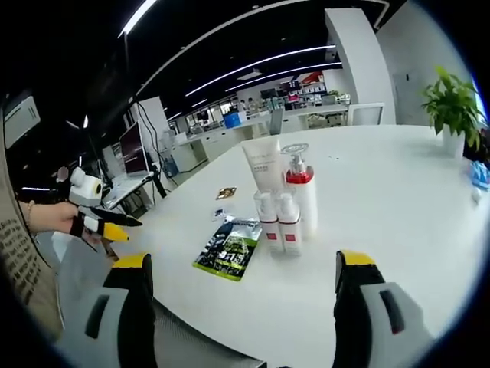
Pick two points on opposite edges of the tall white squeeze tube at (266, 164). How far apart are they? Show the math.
Physical span ≈ 4.9 cm
Endpoints: (250, 167), (280, 162)
Apparent span = √((280 − 250)² + (167 − 162)²) = 30 px
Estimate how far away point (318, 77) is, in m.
4.248
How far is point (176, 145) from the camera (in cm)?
355.5
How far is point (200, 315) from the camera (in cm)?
18.1
